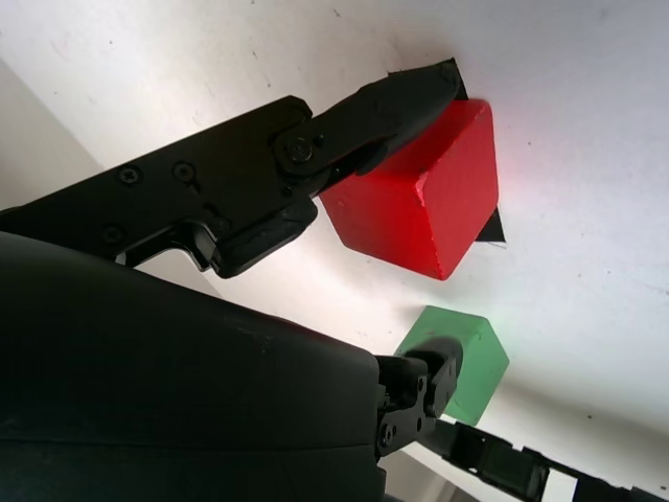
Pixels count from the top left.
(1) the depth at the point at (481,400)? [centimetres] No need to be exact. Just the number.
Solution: 25
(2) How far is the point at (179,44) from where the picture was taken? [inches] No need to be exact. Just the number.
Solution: 9
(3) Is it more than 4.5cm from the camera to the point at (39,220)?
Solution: yep
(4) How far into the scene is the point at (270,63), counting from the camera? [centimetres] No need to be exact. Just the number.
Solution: 19
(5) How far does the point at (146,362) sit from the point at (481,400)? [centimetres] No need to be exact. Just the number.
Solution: 24
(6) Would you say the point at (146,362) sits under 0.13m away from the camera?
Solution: yep
